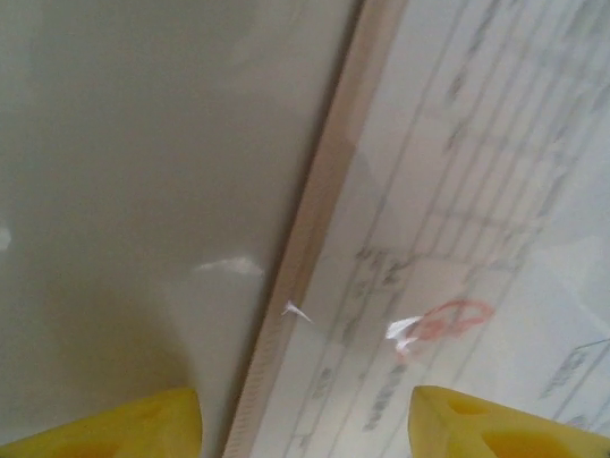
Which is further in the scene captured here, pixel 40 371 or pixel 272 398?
pixel 272 398

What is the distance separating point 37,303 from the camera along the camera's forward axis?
76 mm

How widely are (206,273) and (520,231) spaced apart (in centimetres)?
6.9

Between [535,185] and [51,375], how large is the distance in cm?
10.5

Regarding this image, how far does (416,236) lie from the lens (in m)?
0.092

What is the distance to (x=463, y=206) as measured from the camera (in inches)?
3.62

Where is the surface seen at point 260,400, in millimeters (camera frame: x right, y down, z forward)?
(-11, 41, 104)

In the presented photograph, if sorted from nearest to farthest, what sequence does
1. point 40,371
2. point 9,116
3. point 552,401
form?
1. point 9,116
2. point 40,371
3. point 552,401

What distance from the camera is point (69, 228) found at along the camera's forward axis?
7.1cm

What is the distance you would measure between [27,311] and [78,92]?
40mm

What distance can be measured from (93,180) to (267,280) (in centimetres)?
3.6

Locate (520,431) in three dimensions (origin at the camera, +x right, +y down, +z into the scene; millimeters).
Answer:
(35, 33, 71)

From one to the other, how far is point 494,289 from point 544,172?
0.098 ft

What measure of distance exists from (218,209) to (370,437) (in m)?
0.084

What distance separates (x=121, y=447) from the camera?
0.221 feet

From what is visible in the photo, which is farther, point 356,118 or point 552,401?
point 552,401

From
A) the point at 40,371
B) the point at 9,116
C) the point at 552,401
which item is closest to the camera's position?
the point at 9,116

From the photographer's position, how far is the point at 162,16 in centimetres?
6.1

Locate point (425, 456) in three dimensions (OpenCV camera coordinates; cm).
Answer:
(2.3, 4.3, 8.3)

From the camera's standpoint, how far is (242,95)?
6.9 cm

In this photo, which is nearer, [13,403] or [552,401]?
[13,403]

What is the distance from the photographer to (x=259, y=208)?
7.9 centimetres

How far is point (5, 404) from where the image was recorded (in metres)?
0.085
